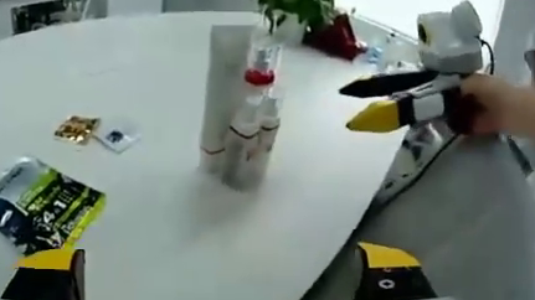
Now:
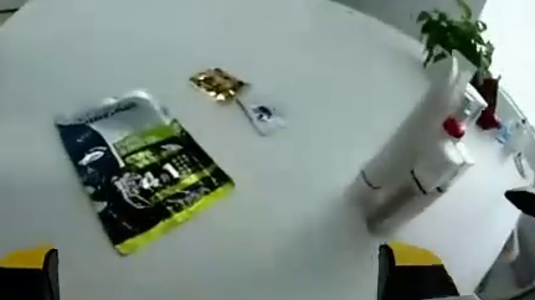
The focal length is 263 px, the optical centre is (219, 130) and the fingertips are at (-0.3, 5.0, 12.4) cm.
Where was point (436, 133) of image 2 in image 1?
[242, 88]
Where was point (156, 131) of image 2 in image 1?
[41, 182]
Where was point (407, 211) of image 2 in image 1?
[255, 158]
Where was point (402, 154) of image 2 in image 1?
[221, 117]
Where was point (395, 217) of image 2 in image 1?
[245, 167]
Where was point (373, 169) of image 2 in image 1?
[203, 139]
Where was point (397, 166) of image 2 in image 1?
[222, 128]
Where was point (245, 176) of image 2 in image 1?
[111, 186]
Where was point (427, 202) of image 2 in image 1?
[269, 143]
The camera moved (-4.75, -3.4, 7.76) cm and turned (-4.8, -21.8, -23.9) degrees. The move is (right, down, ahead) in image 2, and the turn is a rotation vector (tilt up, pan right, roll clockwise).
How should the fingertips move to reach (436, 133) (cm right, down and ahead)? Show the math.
Match in image 1: (242, 88)
Lens distortion: too large to triangulate
Depth ≈ 17.7 cm
Right of the camera ≈ 19.6 cm
Down from the camera ≈ 0.3 cm
Offset = (right, down, depth) - fingertips = (19.6, 0.3, 17.7) - (-0.3, 5.0, 12.4) = (19.9, -4.7, 5.3) cm
Between the fingers? no
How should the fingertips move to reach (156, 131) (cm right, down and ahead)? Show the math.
Match in image 1: (41, 182)
Lens distortion: too large to triangulate
Depth ≈ 25.9 cm
Right of the camera = (x - centre x) · depth / focal length = (156 - 219) · 25.9 / 263 = -6.2 cm
Down from the camera = (y - centre y) · depth / focal length = (131 - 130) · 25.9 / 263 = 0.1 cm
Offset = (right, down, depth) - fingertips = (-6.2, 0.1, 25.9) - (-0.3, 5.0, 12.4) = (-5.9, -4.9, 13.5) cm
Between the fingers? no
